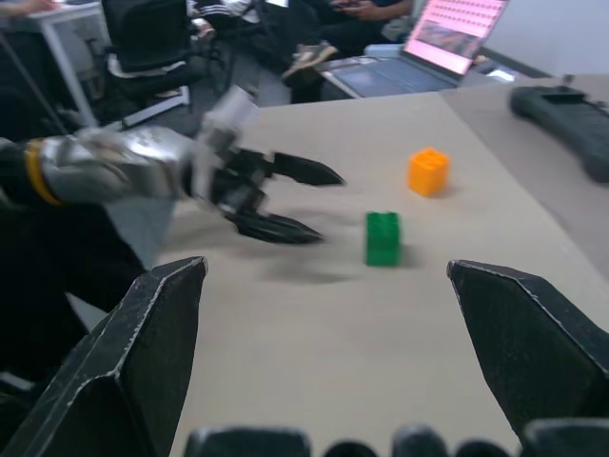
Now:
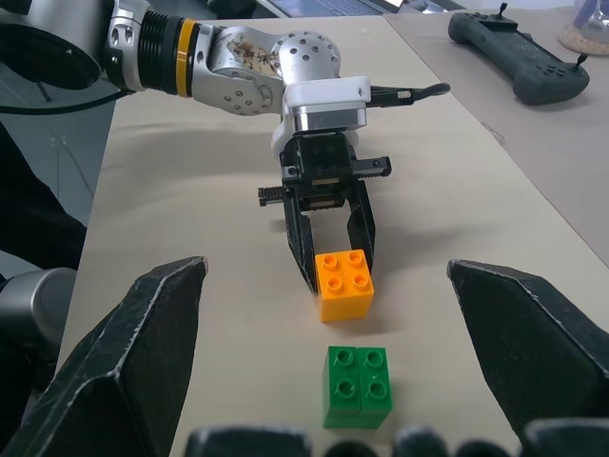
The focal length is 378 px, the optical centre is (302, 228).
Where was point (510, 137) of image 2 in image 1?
[577, 220]
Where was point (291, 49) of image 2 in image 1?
moved
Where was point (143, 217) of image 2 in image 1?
hidden
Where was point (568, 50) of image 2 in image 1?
out of view
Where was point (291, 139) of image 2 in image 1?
moved
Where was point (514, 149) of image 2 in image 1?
[581, 235]
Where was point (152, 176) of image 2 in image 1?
hidden
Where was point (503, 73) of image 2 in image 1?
[570, 147]
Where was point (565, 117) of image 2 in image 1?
out of view
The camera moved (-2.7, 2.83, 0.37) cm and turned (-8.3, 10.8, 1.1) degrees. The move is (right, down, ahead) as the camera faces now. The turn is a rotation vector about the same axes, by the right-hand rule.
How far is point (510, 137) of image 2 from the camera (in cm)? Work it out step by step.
In image 1: (577, 220)
Lens distortion: small
With the camera's turn undone = (577, 220) rotated by (8.3, -10.8, -1.1) degrees = (482, 164)
Shift in x = 482 - 510 = -28 px
Pixels from centre = 482 - 302 = 180 px
Depth = (focal length * move right - pixels from centre * move ahead) / shift = (378 * (-2.7) - 180 * 0.37) / (-28) = (-1020.6 - 66.6) / (-28) = -1087.2 / (-28) = 38.8 cm
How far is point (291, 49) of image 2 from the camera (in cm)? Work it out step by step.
In image 1: it moved, so can't triangulate
Depth by eye ~ 27.1 cm
